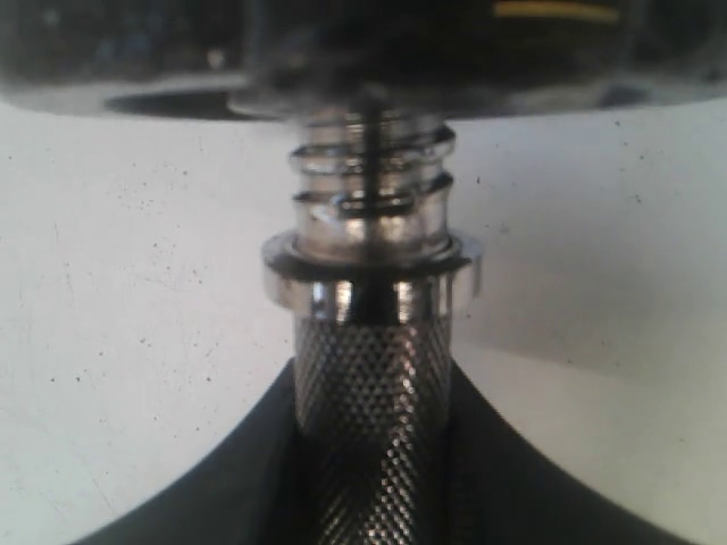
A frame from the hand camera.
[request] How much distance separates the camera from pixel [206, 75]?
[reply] 6.0 cm
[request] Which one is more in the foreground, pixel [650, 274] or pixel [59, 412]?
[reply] Pixel [650, 274]
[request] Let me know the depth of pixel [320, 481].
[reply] 8.4 cm
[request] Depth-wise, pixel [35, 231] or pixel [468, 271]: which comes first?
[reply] Pixel [468, 271]
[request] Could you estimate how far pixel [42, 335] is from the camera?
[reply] 19.6 cm
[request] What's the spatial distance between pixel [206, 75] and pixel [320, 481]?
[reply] 6.0 cm
